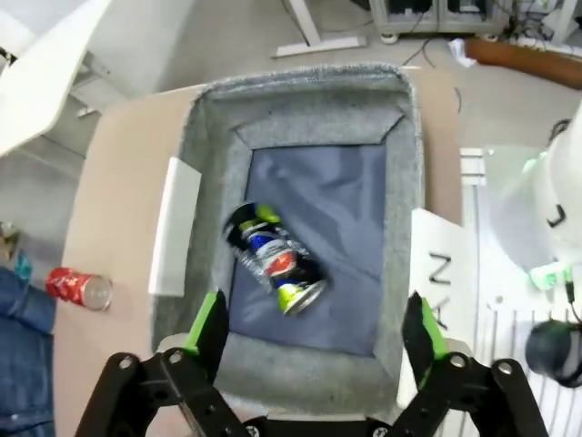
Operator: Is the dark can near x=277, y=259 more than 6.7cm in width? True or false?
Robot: False
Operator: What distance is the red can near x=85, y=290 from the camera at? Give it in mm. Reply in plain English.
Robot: The camera is separated from the red can near x=85, y=290 by 382mm.
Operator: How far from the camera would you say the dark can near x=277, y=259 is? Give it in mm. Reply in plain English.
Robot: The camera sees the dark can near x=277, y=259 at a depth of 298mm.
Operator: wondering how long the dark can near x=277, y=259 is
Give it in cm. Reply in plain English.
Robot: A ruler laid along the dark can near x=277, y=259 would read about 11.4cm.
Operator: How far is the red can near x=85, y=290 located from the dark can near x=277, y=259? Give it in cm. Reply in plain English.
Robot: A string stretched from the red can near x=85, y=290 to the dark can near x=277, y=259 would measure 28.6cm.
